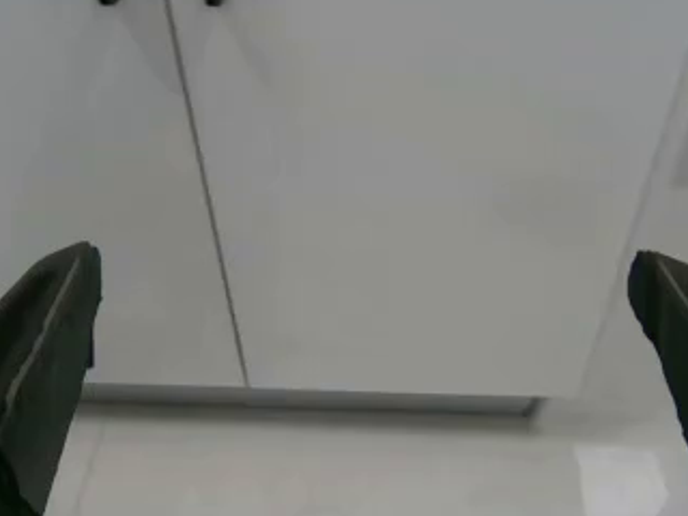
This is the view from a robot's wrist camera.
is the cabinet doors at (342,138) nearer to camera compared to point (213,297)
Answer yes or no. Yes.
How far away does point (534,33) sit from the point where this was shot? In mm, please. Point (534,33) sits 513 mm from the camera.
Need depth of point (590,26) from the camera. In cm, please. The z-distance from the camera to point (590,26) is 50.7 cm.
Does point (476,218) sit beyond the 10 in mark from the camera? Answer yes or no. Yes.
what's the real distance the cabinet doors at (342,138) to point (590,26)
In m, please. Straight-line distance, the cabinet doors at (342,138) to point (590,26): 0.202 m.
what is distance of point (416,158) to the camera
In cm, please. Seen from the camera, point (416,158) lies at a depth of 58.9 cm.
